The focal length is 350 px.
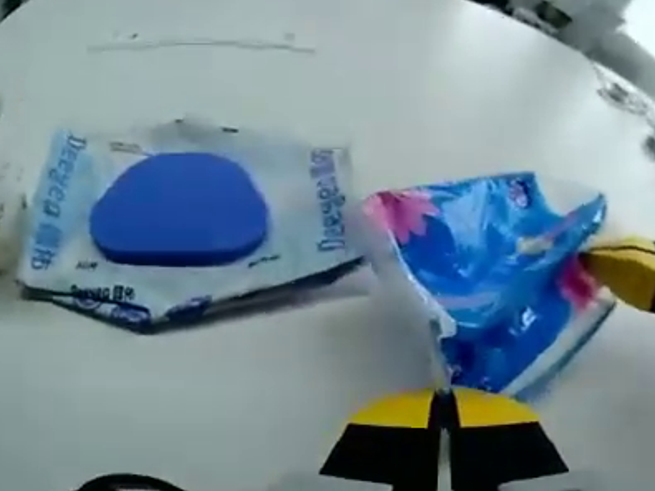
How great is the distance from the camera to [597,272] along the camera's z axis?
0.144 m

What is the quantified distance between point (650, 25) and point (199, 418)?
2736 millimetres

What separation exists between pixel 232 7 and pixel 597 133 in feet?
1.945

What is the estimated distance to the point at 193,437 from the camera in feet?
0.443

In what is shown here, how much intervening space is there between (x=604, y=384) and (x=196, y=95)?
388 mm

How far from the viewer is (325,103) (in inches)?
11.48

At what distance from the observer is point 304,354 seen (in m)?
0.167

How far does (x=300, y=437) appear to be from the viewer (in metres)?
0.144

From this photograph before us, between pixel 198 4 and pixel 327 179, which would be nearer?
pixel 327 179

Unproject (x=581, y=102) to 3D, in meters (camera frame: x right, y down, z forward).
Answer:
(0.453, -0.276, 0.488)

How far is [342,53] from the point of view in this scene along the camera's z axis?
14.09 inches

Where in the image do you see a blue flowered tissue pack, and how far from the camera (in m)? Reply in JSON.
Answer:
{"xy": [506, 276], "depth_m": 0.123}

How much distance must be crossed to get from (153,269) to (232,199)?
0.198ft

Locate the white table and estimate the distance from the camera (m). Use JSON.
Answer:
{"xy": [365, 63], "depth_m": 0.353}

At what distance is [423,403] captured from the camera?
0.306ft

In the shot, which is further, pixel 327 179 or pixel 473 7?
pixel 473 7

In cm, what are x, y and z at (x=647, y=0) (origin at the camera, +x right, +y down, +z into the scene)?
(192.8, -169.2, 114.6)

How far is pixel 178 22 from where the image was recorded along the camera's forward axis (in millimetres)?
354

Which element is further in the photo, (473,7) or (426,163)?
(473,7)
